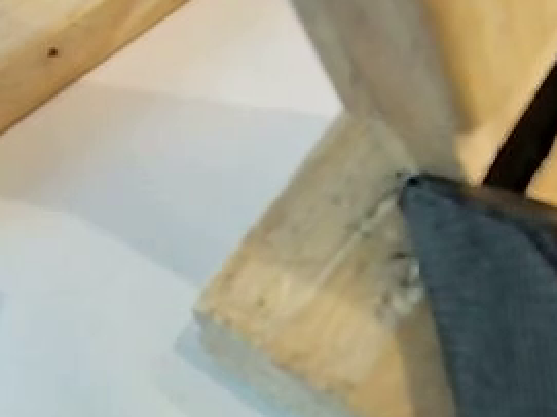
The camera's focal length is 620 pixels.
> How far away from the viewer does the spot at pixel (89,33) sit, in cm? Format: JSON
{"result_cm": 17.0}
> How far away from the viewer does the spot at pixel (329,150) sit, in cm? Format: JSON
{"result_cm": 11.7}
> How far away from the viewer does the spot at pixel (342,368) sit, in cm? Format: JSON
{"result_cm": 9.8}
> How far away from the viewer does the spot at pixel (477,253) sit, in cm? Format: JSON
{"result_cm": 8.1}
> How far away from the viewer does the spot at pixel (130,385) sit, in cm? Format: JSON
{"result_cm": 11.7}
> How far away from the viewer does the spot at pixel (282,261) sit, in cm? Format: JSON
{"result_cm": 10.7}
